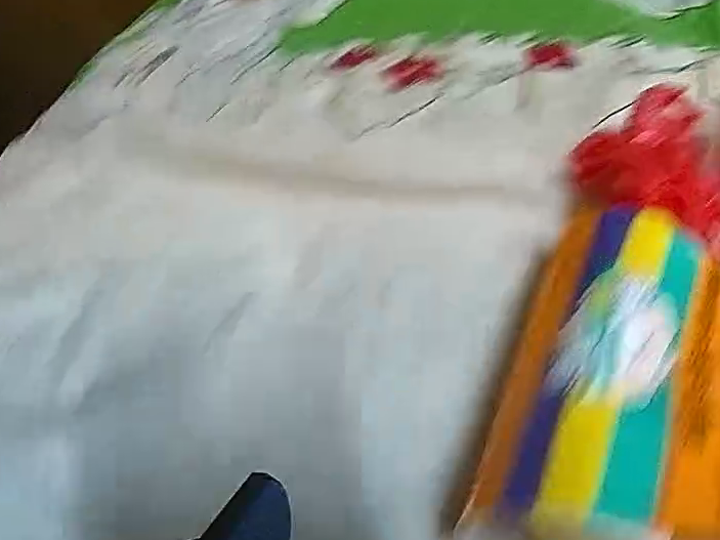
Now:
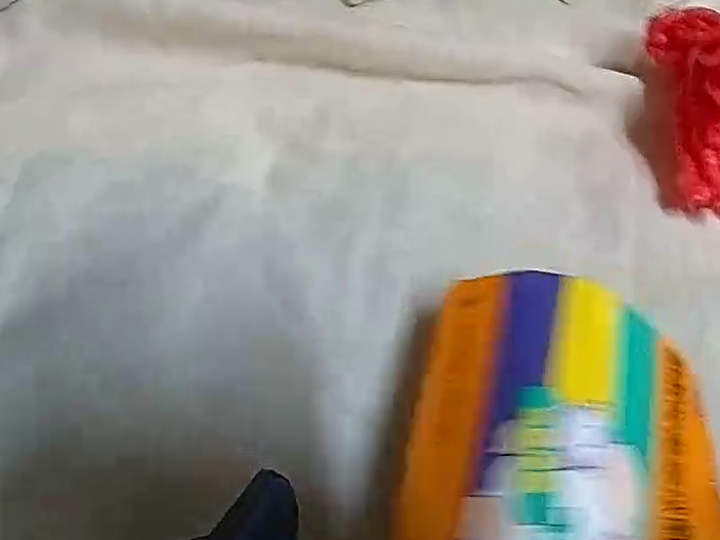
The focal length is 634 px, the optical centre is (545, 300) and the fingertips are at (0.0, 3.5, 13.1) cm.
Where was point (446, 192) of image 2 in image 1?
[421, 291]
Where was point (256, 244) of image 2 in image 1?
[275, 336]
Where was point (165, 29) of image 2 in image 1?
[204, 166]
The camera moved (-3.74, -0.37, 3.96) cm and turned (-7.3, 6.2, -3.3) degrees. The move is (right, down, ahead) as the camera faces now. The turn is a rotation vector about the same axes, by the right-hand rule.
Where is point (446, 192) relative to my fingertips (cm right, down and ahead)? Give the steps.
In image 1: (421, 291)
Lens distortion: small
Without the rotation = (421, 291) rotated by (7.3, -6.2, 3.3) degrees = (349, 199)
Shift in x = 349 - 446 = -97 px
Pixels from centre = 349 - 545 = -196 px
Depth = (focal length * move right - pixels from centre * move ahead) / shift = (634 * (-3.74) - (-196) * 3.96) / (-97) = (-2371.16 - (-776.16)) / (-97) = -1595 / (-97) = 16.4 cm
Right of the camera = (x - centre x) * depth / focal length = (446 - 545) * 16.4 / 634 = -2.6 cm
Down from the camera = (y - centre y) * depth / focal length = (192 - 300) * 16.4 / 634 = -2.8 cm
Offset = (right, down, depth) - fingertips = (-2.6, -2.8, 16.4) - (0.0, 3.5, 13.1) = (-2.6, -6.3, 3.3) cm
Between the fingers? no
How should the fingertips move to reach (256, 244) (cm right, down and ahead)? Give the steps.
In image 1: (275, 336)
Lens distortion: significant, but it mostly cancels in the depth
Without the rotation = (275, 336) rotated by (7.3, -6.2, 3.3) degrees = (189, 236)
Shift in x = 189 - 256 = -67 px
Pixels from centre = 189 - 545 = -356 px
Depth = (focal length * move right - pixels from centre * move ahead) / shift = (634 * (-3.74) - (-356) * 3.96) / (-67) = (-2371.16 - (-1409.76)) / (-67) = -961.4 / (-67) = 14.3 cm
Right of the camera: about -7.1 cm
Down from the camera: about -1.4 cm
Offset = (right, down, depth) - fingertips = (-7.1, -1.4, 14.3) - (0.0, 3.5, 13.1) = (-7.1, -4.9, 1.2) cm
Between the fingers? no
